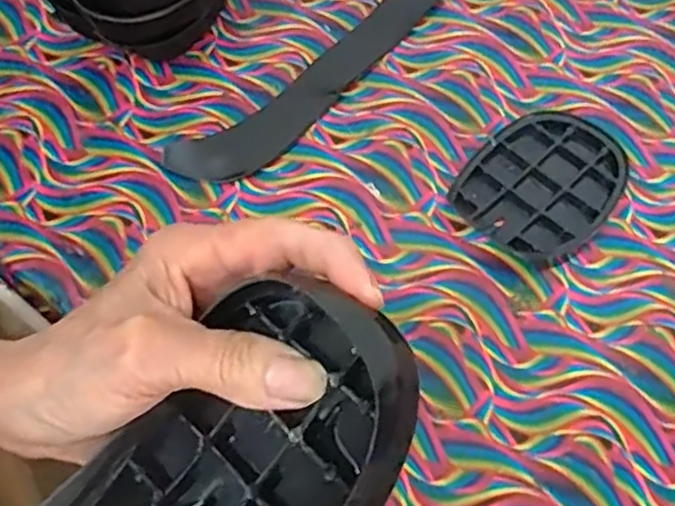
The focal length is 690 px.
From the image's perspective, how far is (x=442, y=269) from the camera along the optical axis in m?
0.429

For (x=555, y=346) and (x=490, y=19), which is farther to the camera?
(x=490, y=19)

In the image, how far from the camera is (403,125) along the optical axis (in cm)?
47.2

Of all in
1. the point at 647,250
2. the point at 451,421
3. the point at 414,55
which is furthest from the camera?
the point at 414,55

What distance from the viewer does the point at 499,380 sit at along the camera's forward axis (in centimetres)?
40.4

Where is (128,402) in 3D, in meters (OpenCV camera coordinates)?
(-0.070, 0.049, 0.236)

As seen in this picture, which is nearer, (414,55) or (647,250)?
(647,250)

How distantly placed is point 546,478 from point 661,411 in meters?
0.079

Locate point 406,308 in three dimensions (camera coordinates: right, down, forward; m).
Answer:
(0.041, 0.033, 0.420)

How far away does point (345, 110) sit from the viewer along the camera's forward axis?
47.6cm

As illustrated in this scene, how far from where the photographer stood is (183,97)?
0.477 m

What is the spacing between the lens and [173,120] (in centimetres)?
47.0

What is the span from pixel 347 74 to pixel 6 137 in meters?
0.237

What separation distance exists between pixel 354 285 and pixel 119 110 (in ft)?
1.005

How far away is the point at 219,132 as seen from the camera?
1.517 feet

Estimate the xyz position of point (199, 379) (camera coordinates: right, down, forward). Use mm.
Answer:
(-46, 41, 235)

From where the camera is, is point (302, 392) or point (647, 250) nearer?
point (302, 392)

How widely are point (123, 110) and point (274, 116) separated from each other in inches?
4.12

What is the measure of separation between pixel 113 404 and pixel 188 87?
0.975 feet

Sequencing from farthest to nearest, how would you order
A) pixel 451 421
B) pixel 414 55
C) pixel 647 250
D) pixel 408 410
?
pixel 414 55 > pixel 647 250 > pixel 451 421 > pixel 408 410

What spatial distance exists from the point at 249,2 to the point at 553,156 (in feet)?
0.832

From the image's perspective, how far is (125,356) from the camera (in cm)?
22.8

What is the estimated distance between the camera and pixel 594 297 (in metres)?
0.424
